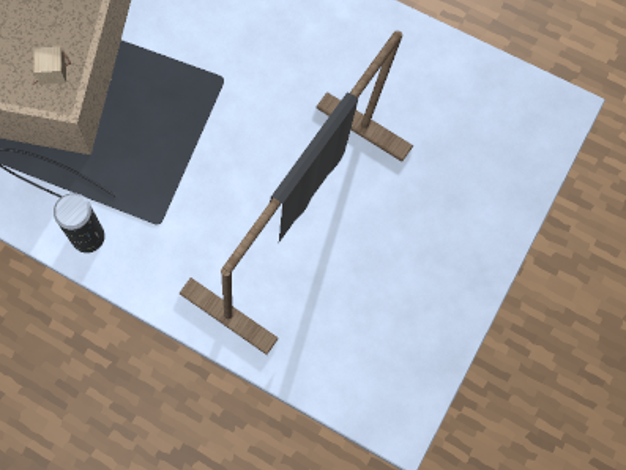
- Find the depth of the block @ x=49, y=65. Measure in metres. Answer in a sentence.
- The block @ x=49, y=65 sits about 1.27 m away.
- Who's farther from the camera here, the spot at x=16, y=111 or the spot at x=16, y=325? Tell me briefly.
- the spot at x=16, y=325
- What's the range from the camera to the spot at x=604, y=55 (metres)? Answer in a sentence.
- The spot at x=604, y=55 sits about 2.38 m away.
- Is the distance from the camera to the spot at x=158, y=183 smaller than the distance from the camera to the spot at x=74, y=295? Reply YES or NO.
- YES
- Report the depth value at the spot at x=100, y=109. Measure in metres. Tell me briefly.
- Around 1.29 m.
- Depth of the spot at x=16, y=81 from the viewer (metres)? Tell me briefly.
- Roughly 1.31 m.
- Quick check: how far is the spot at x=16, y=81 from the block @ x=49, y=65 (metres)? Answer in a sentence.
- That's roughly 0.08 m.
